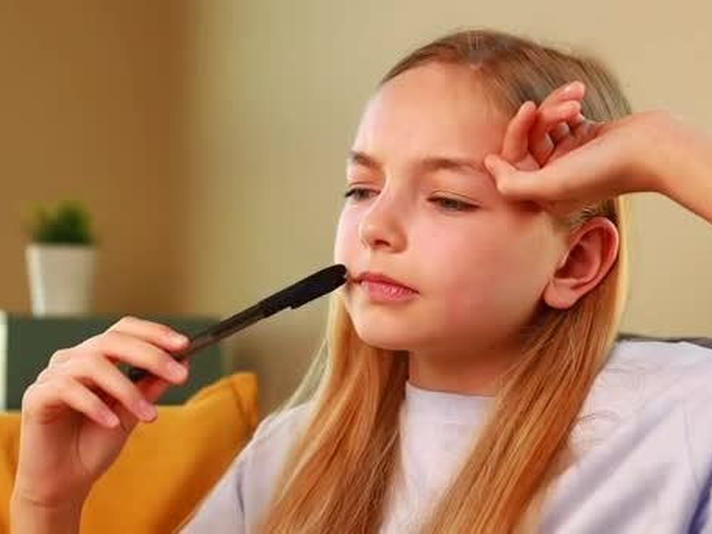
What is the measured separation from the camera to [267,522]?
117cm

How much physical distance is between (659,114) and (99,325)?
68.1 inches

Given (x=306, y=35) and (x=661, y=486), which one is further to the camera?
(x=306, y=35)

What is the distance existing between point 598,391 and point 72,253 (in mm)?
1773

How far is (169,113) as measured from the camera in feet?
9.79

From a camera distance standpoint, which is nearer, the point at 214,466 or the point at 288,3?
the point at 214,466

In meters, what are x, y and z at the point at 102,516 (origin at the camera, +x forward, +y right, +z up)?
(1.20, -0.23, -0.23)

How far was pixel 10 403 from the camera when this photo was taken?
2.36 m

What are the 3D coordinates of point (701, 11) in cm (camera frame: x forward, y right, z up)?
(152, 40, 29)

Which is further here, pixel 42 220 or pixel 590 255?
pixel 42 220

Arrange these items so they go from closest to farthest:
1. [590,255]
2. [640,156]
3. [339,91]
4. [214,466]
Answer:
[640,156], [590,255], [214,466], [339,91]

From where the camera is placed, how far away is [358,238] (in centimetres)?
102

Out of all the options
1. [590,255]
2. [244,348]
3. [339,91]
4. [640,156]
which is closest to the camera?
[640,156]

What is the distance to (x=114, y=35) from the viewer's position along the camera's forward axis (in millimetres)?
2957

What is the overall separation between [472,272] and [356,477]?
25 cm

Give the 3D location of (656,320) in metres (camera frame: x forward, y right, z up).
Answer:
(1.60, 0.37, -0.07)

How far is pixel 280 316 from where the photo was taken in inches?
97.5

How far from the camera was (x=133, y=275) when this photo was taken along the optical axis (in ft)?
9.81

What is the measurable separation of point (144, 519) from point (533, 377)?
0.40 metres

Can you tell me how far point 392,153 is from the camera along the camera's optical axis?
1.02 metres

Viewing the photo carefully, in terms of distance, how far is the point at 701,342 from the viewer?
1169mm

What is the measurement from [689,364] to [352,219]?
28 cm

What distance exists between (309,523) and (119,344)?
257 millimetres
